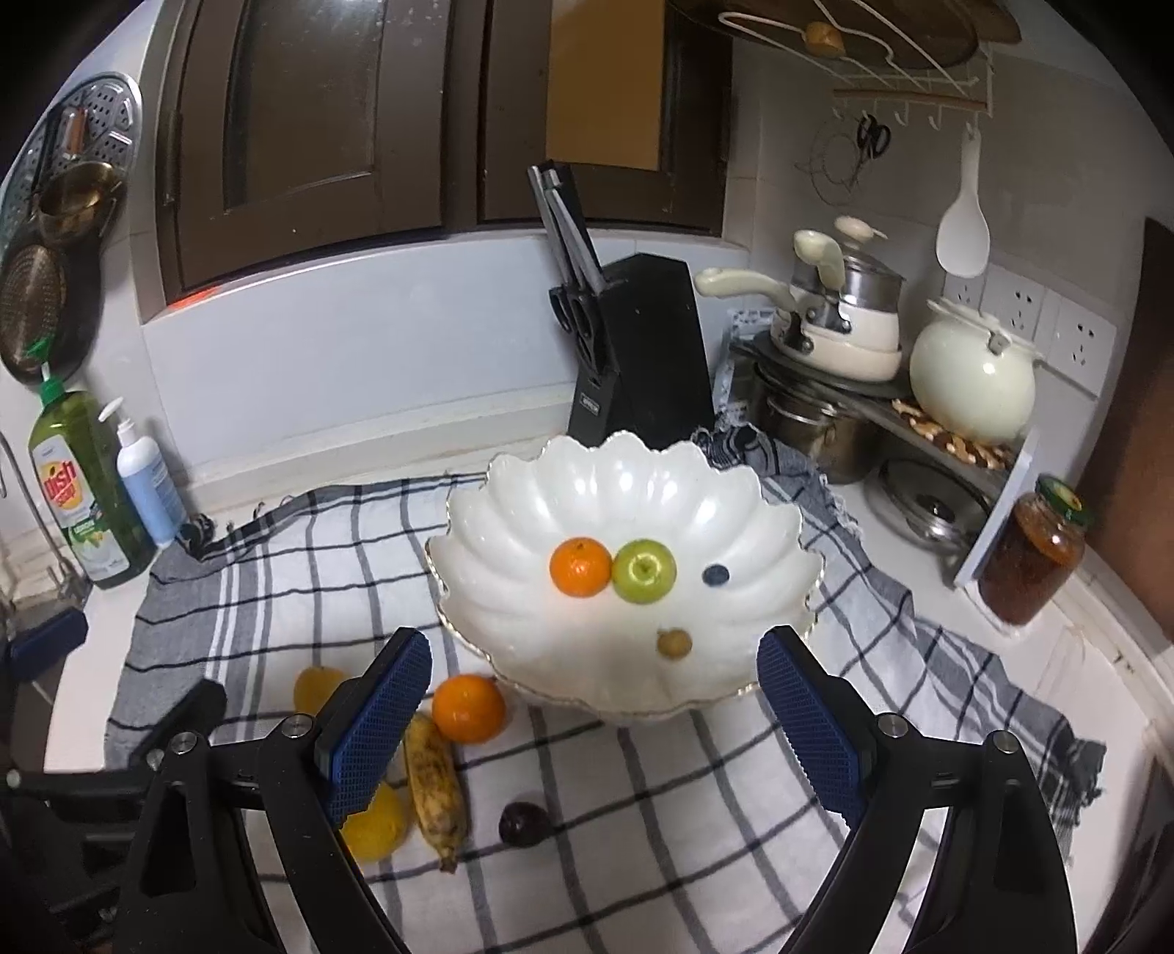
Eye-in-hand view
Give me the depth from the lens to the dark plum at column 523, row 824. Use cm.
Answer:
about 19.8 centimetres
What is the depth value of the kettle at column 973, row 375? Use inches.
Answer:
about 12.5 inches
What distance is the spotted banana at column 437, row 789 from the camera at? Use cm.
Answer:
about 20.5 centimetres
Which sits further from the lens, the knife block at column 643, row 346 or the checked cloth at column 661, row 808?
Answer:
the knife block
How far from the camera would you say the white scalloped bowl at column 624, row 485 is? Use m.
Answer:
about 0.430 metres
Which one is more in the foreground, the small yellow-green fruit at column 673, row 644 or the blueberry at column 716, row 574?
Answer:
the small yellow-green fruit
